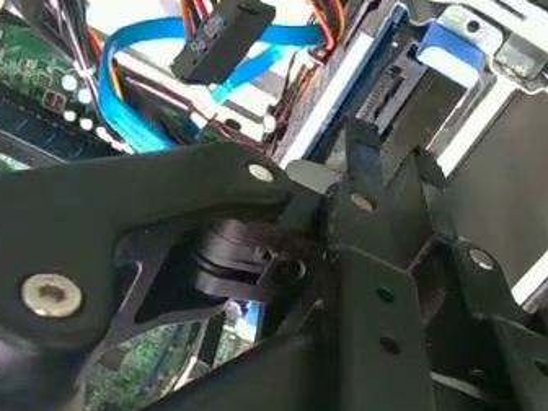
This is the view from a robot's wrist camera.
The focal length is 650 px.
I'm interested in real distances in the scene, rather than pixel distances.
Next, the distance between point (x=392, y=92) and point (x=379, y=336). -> 108 millimetres
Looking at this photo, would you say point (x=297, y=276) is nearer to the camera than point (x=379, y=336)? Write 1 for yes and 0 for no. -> 0
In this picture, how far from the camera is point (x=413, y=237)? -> 134 millimetres
